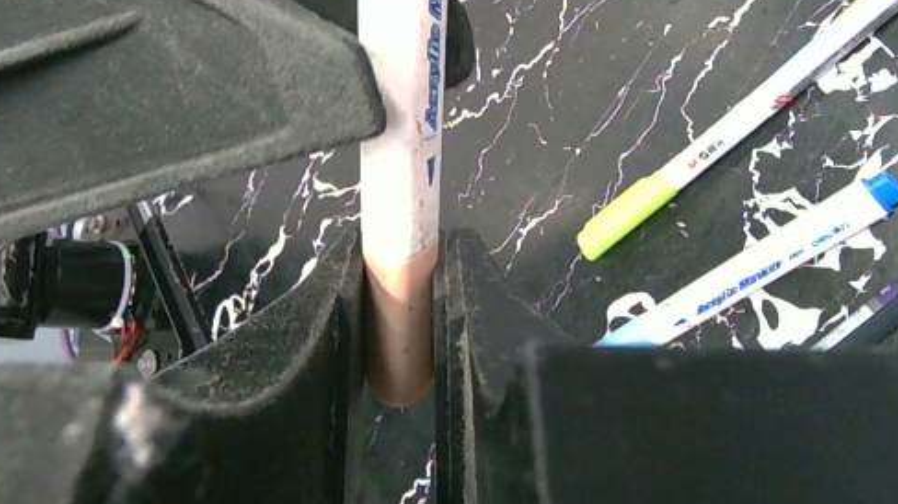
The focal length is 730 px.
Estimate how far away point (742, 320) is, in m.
0.24
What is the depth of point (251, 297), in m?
0.43
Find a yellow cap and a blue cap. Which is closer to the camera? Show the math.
Yellow cap: pixel (648, 195), depth ≈ 26.1 cm
Blue cap: pixel (884, 186), depth ≈ 21.1 cm
Comparison: 21.1 < 26.1
Closer: blue cap
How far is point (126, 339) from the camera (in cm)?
50.1
